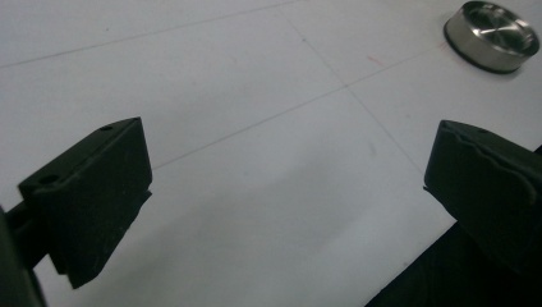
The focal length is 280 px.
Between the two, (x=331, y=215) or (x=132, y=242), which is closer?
(x=132, y=242)

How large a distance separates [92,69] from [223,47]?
0.079 meters

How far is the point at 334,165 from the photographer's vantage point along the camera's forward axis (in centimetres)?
16.0

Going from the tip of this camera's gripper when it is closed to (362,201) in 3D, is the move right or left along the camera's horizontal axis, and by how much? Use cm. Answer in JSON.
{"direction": "right", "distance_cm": 4.5}

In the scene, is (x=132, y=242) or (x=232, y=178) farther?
(x=232, y=178)

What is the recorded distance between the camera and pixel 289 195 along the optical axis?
0.145m

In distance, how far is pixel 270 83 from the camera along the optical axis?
180 mm

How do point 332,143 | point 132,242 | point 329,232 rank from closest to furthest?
point 132,242 → point 329,232 → point 332,143

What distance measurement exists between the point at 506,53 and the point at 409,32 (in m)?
0.076

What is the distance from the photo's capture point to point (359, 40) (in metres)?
0.222

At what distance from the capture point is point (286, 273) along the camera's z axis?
12.6 cm

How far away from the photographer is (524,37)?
0.786ft

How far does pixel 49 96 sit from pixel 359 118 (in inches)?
7.02

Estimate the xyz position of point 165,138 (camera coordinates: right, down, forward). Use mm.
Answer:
(-56, -8, 146)

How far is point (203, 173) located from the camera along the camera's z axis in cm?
14.1

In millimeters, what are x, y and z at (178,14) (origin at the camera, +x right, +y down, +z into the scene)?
(-65, -98, 194)

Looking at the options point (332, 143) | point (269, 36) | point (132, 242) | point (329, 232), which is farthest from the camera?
point (269, 36)

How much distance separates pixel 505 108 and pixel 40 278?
0.308 metres

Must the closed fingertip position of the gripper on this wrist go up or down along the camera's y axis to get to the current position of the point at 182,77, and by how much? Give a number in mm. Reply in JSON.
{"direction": "up", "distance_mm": 42}

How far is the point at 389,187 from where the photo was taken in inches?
6.31

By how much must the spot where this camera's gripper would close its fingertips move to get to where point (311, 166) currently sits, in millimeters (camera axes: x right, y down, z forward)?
(18, 12, 48)

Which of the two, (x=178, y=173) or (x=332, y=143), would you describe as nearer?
(x=178, y=173)

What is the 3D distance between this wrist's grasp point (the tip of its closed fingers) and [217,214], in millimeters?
51

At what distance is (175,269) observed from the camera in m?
0.117

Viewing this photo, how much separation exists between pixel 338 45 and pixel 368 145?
8.9cm

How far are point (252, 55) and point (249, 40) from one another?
0.015m

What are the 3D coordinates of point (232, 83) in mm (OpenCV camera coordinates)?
(-24, -44, 173)
